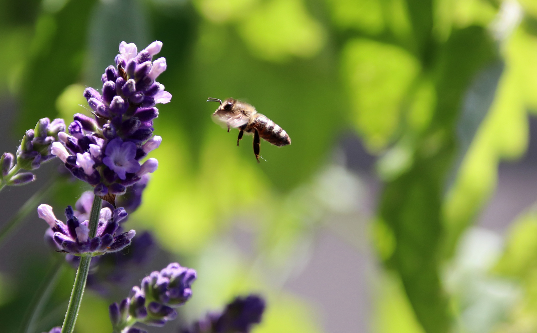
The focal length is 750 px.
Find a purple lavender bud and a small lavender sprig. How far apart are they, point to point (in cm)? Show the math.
Purple lavender bud: pixel (80, 231), depth ≈ 11.3 cm
Small lavender sprig: pixel (116, 124), depth ≈ 11.2 cm
Offset in the image plane ≈ 1.7 cm
Depth offset = 11.3 − 11.2 = 0.1 cm
Straight-line distance = √(offset in the image plane² + depth offset²) = √(1.7² + 0.1²) = 1.7 cm
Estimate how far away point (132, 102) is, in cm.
11.3
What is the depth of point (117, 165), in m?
0.109
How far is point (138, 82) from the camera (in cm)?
11.3
